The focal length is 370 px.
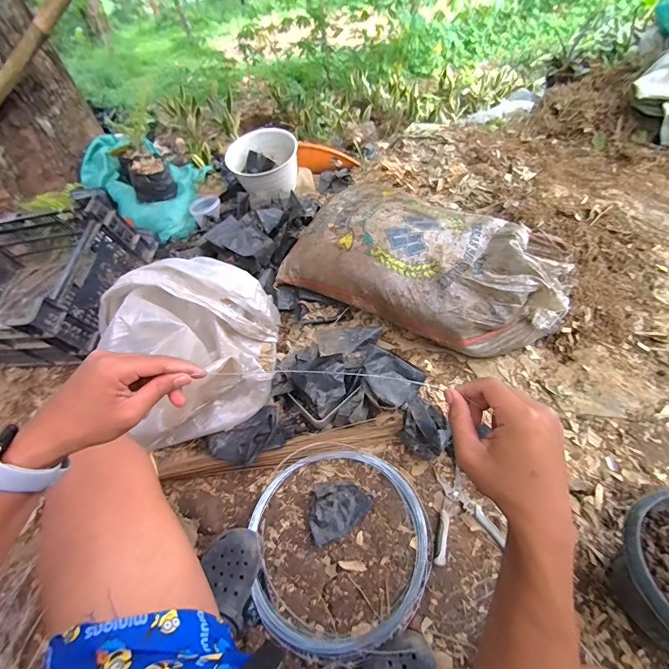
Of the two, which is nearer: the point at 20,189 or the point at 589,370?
the point at 589,370

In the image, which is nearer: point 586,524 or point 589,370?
point 586,524

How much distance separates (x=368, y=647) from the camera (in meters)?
0.628

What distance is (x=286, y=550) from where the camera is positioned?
74.1cm

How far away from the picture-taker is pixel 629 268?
1.118 metres

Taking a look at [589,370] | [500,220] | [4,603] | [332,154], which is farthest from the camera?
[332,154]

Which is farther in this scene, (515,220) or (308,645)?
(515,220)

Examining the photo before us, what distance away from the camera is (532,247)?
1012 mm

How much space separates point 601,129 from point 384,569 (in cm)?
210.2

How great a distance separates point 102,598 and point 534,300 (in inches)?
39.73

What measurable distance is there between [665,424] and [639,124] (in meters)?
1.591

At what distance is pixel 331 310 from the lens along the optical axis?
1065 mm

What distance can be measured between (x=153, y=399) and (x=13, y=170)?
1570mm

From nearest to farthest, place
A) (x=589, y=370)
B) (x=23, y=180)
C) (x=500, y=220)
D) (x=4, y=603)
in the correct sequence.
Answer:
(x=4, y=603), (x=589, y=370), (x=500, y=220), (x=23, y=180)

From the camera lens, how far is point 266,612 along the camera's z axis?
26.39 inches

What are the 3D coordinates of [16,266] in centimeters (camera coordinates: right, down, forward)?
(-107.7, -23.1, 124.9)

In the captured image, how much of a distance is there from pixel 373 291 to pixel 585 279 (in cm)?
61.5

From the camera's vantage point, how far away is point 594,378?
3.114 feet

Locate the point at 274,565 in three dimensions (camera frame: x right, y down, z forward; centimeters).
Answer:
(-11.7, 45.5, 72.5)

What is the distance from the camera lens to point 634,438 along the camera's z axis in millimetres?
863

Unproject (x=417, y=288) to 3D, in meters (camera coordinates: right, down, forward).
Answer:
(0.206, -0.113, 0.915)

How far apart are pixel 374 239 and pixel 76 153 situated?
1.343m

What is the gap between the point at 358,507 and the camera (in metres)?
0.772
